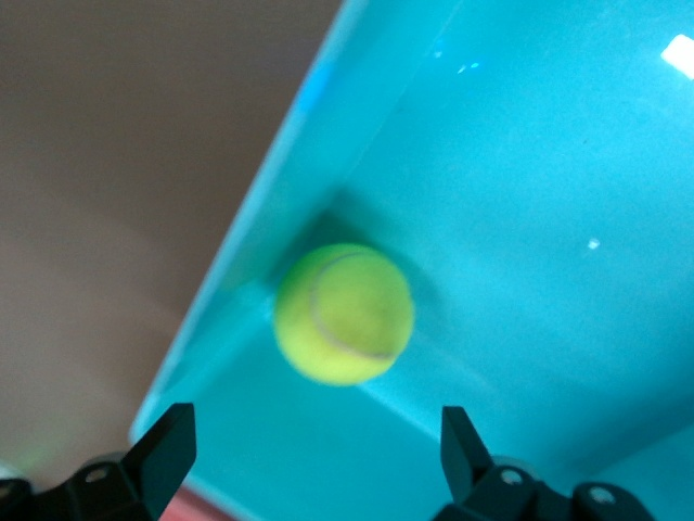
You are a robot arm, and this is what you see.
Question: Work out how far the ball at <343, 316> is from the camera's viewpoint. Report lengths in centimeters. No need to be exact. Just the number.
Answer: 18

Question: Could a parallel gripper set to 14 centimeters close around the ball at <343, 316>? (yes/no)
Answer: Yes.

